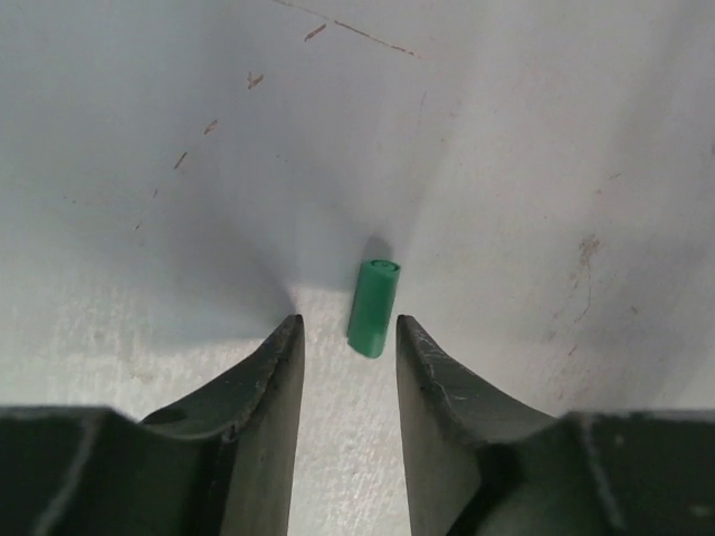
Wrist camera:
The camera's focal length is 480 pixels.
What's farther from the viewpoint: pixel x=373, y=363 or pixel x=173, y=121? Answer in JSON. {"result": "pixel x=373, y=363"}
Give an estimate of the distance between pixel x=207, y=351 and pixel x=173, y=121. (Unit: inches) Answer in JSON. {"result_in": 2.6}
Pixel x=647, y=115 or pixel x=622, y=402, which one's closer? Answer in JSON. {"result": "pixel x=647, y=115"}
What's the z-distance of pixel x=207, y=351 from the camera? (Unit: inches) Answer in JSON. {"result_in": 5.6}
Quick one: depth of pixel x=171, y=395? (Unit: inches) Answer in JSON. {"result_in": 5.7}
